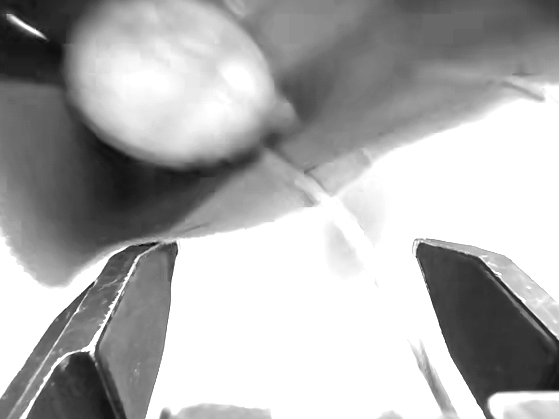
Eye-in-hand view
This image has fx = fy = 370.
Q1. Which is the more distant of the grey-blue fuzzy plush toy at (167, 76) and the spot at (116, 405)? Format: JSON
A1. {"value": "grey-blue fuzzy plush toy at (167, 76)"}

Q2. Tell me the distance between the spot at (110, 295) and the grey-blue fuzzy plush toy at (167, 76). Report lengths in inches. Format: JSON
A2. {"value_in": 3.0}

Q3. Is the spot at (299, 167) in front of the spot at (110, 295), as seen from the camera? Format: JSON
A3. {"value": false}

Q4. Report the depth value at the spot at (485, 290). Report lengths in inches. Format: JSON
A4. {"value_in": 2.9}

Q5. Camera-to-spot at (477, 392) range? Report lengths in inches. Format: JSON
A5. {"value_in": 3.1}

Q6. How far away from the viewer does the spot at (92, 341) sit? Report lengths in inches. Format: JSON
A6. {"value_in": 2.2}

